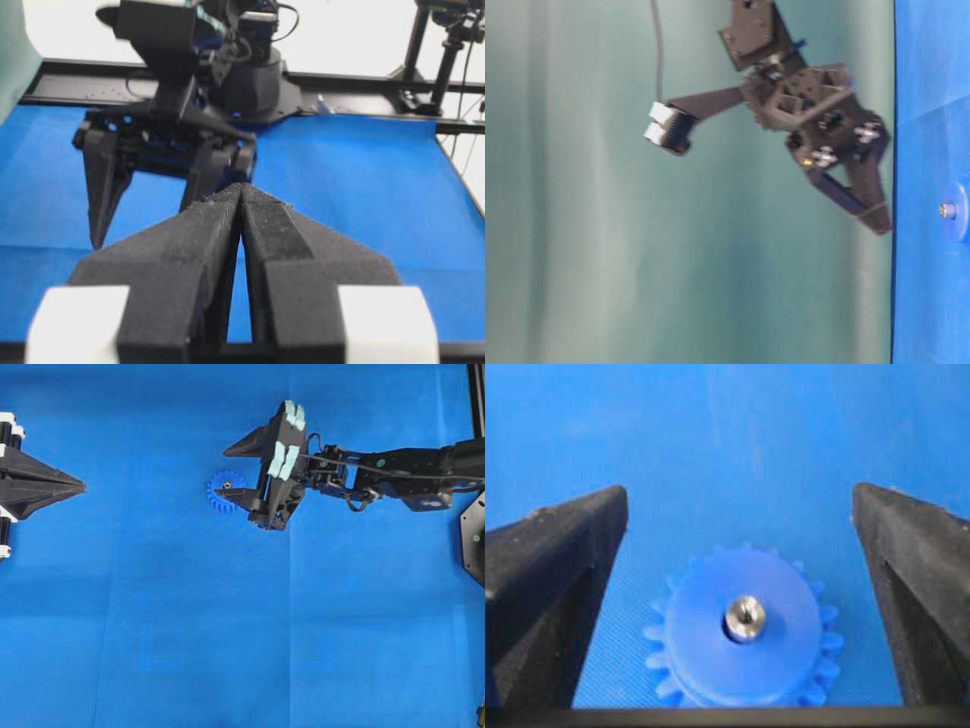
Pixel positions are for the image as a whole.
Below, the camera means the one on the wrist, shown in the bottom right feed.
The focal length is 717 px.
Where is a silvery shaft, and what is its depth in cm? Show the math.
Location: (745, 617)
Endpoints: (743, 596), (743, 643)
Span in pixels = 643 - 596 = 47 px
Physical span ~ 1.4 cm
Distance = focal length * physical span / span in pixels = 717 * 1.4 / 47 = 21.4 cm
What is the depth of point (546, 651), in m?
0.121
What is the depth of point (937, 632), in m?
0.125
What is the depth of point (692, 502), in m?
0.291
